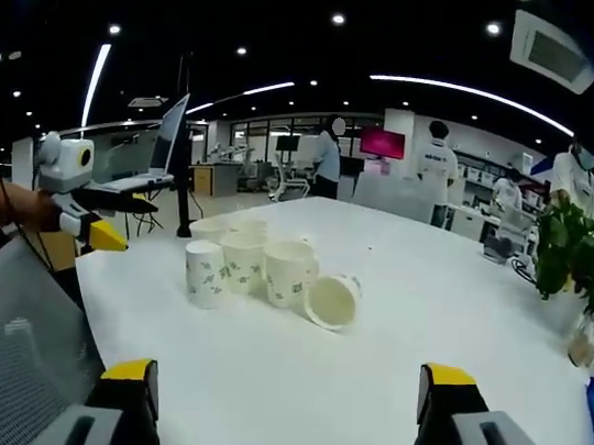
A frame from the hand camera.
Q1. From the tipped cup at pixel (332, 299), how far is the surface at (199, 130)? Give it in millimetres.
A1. 6095 millimetres.

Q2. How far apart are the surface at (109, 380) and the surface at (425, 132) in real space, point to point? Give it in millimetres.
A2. 5714 millimetres.

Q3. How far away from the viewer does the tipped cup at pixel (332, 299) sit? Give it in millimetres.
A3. 283 millimetres.

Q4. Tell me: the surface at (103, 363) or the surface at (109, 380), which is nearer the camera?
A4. The surface at (109, 380).

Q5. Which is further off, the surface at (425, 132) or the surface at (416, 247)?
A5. The surface at (425, 132).

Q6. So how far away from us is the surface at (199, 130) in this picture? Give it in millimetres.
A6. 5246 millimetres.

